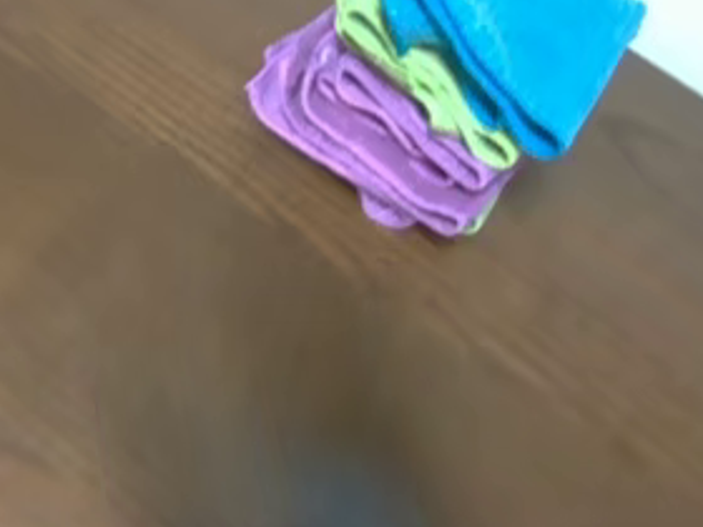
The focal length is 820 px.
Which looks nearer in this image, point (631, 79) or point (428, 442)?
point (428, 442)

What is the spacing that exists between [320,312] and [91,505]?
0.511 ft

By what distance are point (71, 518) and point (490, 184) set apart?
273 mm

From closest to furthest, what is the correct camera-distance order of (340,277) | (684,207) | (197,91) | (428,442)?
(428,442)
(340,277)
(197,91)
(684,207)

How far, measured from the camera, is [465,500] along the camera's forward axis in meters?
0.404

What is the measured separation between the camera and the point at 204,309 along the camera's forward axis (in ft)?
1.328

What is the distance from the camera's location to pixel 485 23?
41.2 cm

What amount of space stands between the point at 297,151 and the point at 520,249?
14.8cm

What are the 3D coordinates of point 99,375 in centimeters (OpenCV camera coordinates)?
(-11.7, 5.2, 36.6)

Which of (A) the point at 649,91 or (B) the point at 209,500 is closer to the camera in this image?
(B) the point at 209,500

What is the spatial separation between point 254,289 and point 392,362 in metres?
0.082

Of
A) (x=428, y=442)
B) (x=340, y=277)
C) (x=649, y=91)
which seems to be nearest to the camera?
(x=428, y=442)

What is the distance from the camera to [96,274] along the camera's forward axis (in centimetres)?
39.2

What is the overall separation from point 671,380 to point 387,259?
0.607ft

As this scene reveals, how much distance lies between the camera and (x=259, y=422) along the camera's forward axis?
15.11 inches

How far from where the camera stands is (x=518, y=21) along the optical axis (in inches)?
16.91

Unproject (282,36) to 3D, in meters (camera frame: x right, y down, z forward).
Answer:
(-0.046, -0.146, 0.534)

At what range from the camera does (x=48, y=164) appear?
1.366 feet

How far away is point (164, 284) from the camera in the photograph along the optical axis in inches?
15.92

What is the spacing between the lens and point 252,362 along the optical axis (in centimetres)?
39.9

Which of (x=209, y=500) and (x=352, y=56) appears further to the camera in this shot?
(x=352, y=56)

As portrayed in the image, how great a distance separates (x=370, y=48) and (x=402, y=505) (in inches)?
8.85

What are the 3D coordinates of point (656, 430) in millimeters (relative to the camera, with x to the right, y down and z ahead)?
(170, 95, 474)
